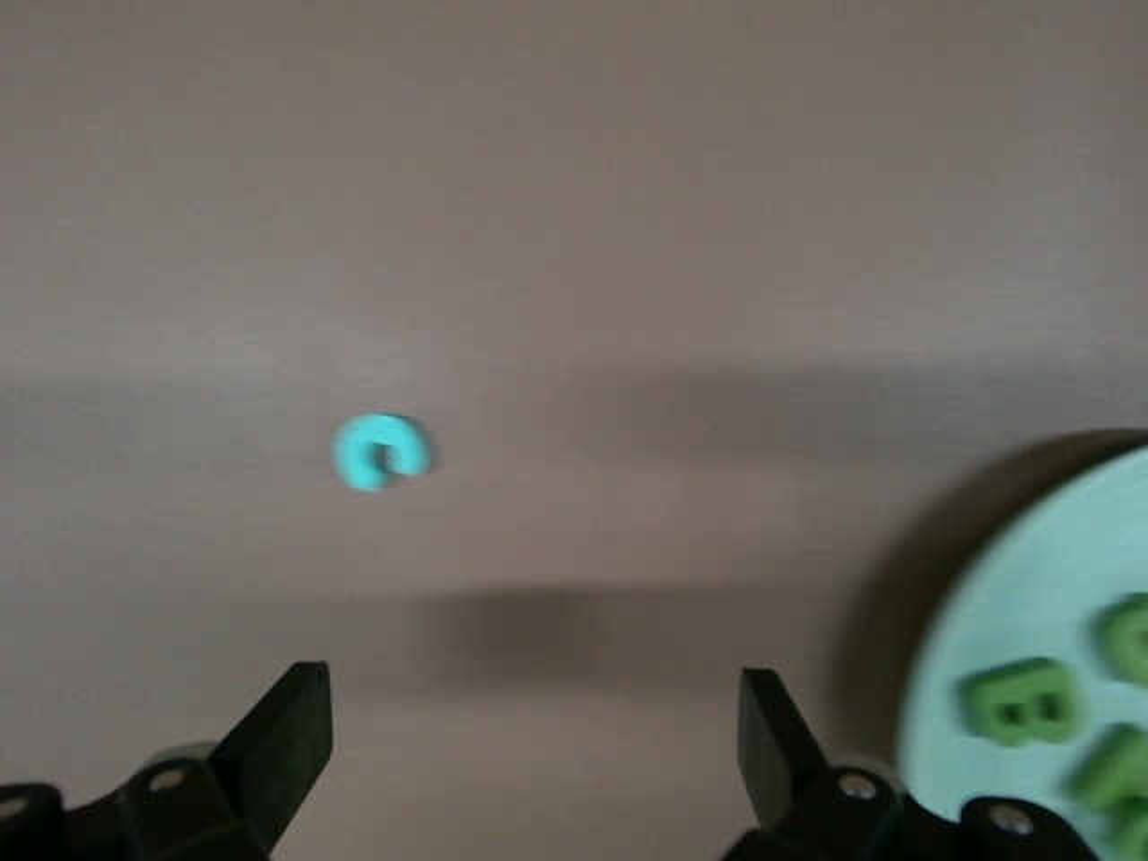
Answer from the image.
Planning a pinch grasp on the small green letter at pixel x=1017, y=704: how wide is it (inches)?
About 0.9 inches, judging by the image.
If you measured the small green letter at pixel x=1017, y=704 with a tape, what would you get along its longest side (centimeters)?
It's about 3.3 centimeters long.
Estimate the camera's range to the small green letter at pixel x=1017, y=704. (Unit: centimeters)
That's 21.1 centimeters.
